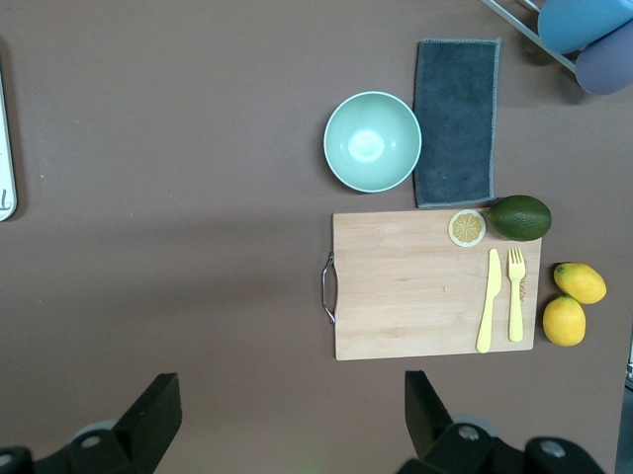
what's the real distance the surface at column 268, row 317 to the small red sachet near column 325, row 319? There isn't a small red sachet in this view.
If I drew a straight line from the surface at column 543, row 379 to the cutting board near column 434, row 284, how long would it be? 0.267 meters.
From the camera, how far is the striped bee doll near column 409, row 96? I can't find the striped bee doll in this picture.
